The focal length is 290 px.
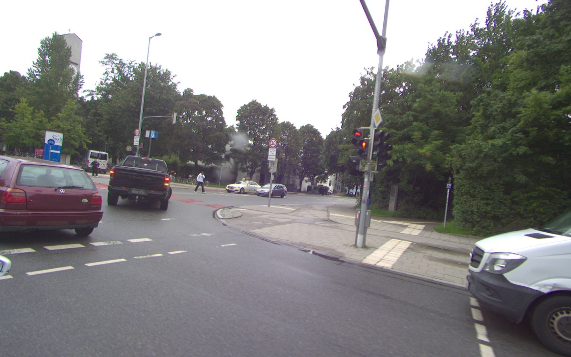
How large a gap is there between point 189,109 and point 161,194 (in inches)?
1171

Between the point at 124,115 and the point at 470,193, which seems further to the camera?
the point at 124,115

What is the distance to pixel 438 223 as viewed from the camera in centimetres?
1696

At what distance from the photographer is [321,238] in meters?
9.42

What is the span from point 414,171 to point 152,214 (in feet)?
62.2

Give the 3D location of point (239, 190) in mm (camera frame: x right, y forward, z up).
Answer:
(-4909, 30598, -401)

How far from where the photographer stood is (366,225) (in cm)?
855

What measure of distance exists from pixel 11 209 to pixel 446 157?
19318mm

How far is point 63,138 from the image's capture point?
31.1 meters

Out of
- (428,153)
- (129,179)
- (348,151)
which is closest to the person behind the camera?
(129,179)

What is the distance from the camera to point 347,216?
16.8 m

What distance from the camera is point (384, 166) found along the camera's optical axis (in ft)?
27.6

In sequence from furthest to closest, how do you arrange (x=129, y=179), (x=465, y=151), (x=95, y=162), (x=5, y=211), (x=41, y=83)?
(x=41, y=83) > (x=95, y=162) > (x=465, y=151) > (x=129, y=179) > (x=5, y=211)

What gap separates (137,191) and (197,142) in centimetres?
2966

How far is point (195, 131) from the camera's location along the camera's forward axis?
143 ft

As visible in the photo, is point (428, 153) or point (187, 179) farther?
point (187, 179)

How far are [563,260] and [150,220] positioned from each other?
919cm

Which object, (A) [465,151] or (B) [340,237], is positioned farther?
(A) [465,151]

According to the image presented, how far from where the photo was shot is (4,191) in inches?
177

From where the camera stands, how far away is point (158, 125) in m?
39.9

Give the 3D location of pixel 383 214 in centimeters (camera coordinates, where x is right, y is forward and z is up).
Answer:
(658, 1995, -181)

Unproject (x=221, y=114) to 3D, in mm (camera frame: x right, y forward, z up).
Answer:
(-9579, 42833, 10148)

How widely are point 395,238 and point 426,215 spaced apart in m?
10.5
